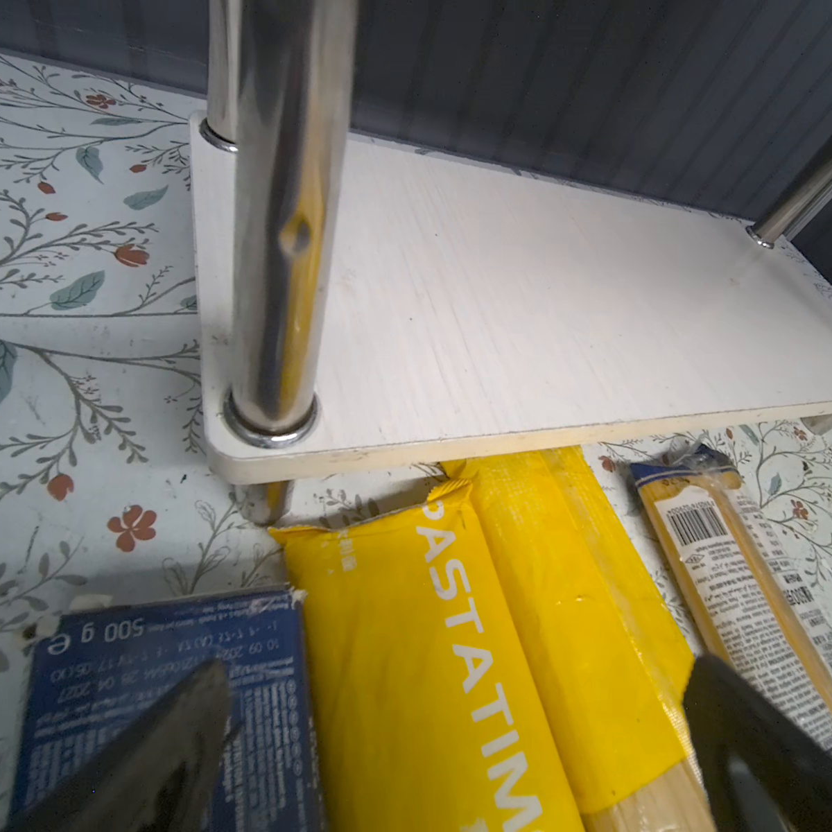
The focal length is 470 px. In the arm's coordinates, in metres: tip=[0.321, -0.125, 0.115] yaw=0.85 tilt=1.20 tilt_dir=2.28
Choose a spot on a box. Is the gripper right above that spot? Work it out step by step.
Box: pixel (117, 654)
Where the gripper would land: (377, 738)
Gap right in the picture ≈ -0.078 m
Gap up in the picture ≈ 0.014 m
Picture right, in the arm's axes = (cos(yaw), sin(yaw)) = (cos(0.85), sin(0.85)) = (0.660, 0.751)
Picture up, in the arm's axes = (-sin(yaw), cos(yaw)) = (-0.751, 0.660)
Move = gap right × picture right + gap up × picture up = -0.078 × (0.660, 0.751) + 0.014 × (-0.751, 0.660) = (-0.062, -0.049) m
New position = tip + move = (0.321, -0.125) + (-0.062, -0.049) = (0.259, -0.174) m
Length of the move = √((-0.062)² + (-0.049)²) = 0.079 m
Lined up (within 0.02 m)? 0.079 ≥ 0.02, so no
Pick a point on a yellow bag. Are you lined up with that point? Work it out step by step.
Yellow bag: pixel (436, 743)
Where the gripper would land: (377, 738)
Gap right in the picture ≈ 0.020 m
Gap up in the picture ≈ -0.001 m
Picture right, in the arm's axes = (cos(yaw), sin(yaw)) = (cos(0.85), sin(0.85)) = (0.660, 0.751)
Picture up, in the arm's axes = (-sin(yaw), cos(yaw)) = (-0.751, 0.660)
Move = gap right × picture right + gap up × picture up = 0.020 × (0.660, 0.751) + (-0.001) × (-0.751, 0.660) = (0.014, 0.014) m
New position = tip + move = (0.321, -0.125) + (0.014, 0.014) = (0.335, -0.111) m
Length of the move = √(0.014² + 0.014²) = 0.01980 m
Lined up (within 0.02 m)? 0.01980 < 0.02, so yes
